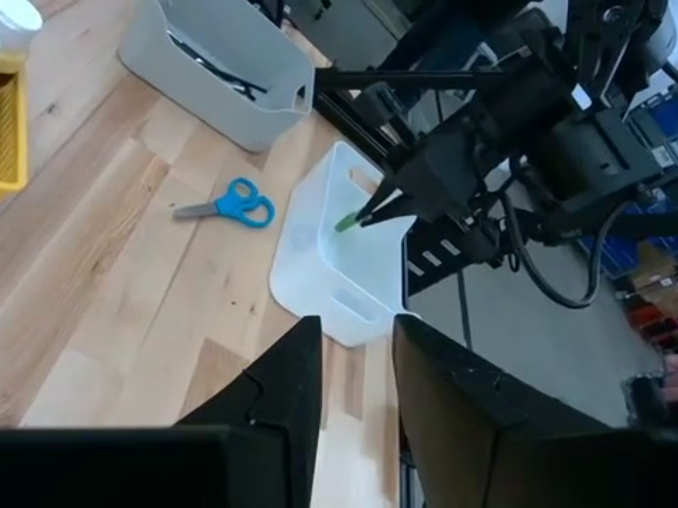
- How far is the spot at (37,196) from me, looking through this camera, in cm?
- Roughly 31.7 cm from the viewpoint.
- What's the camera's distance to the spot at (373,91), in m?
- The depth is 0.387 m.
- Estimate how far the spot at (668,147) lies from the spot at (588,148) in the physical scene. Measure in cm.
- It's about 451.8 cm.
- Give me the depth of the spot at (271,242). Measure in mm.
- 476 mm from the camera.
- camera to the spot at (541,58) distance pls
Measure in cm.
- Looks like 33.8 cm.
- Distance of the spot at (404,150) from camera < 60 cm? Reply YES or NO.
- YES
